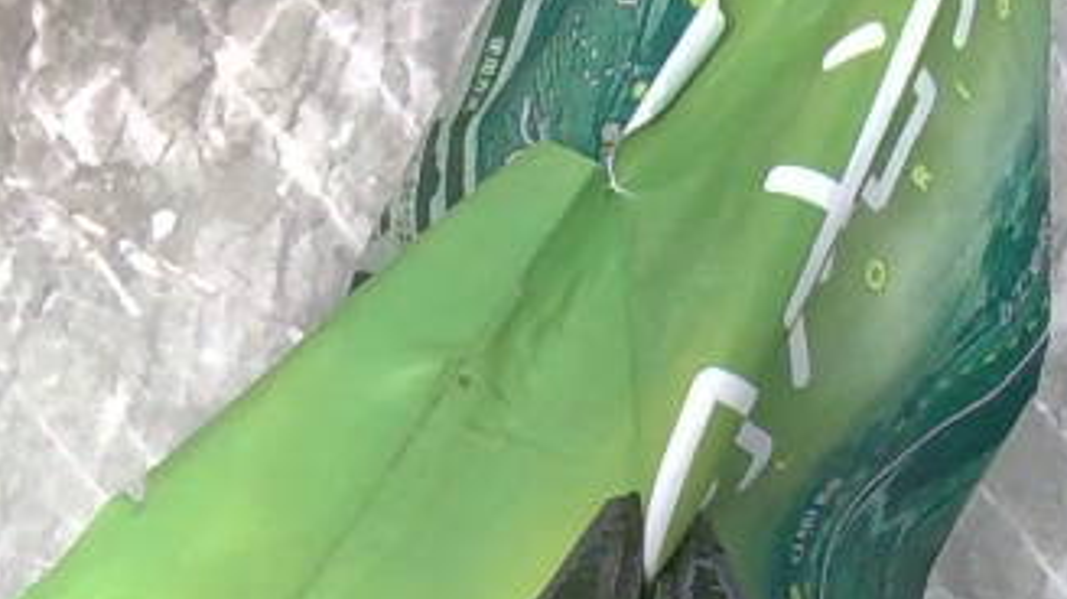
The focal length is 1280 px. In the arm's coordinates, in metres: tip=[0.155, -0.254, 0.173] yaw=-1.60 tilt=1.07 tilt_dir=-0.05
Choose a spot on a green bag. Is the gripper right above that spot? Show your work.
Green bag: pixel (736, 196)
Where the gripper would land: (678, 583)
Error right in the picture ≈ 0.008 m
Error up in the picture ≈ 0.039 m
Picture right, in the arm's axes = (cos(yaw), sin(yaw)) = (cos(-1.60), sin(-1.60)) = (-0.029, -1.000)
Picture up, in the arm's axes = (-sin(yaw), cos(yaw)) = (1.000, -0.029)
Move = error right × picture right + error up × picture up = 0.008 × (-0.029, -1.000) + 0.039 × (1.000, -0.029) = (0.039, -0.009) m
Goal = tip + move = (0.155, -0.254) + (0.039, -0.009) = (0.194, -0.263) m
Distance to move = √(0.039² + (-0.009)²) = 0.040 m
Lined up (within 0.02 m)? 0.040 ≥ 0.02, so no
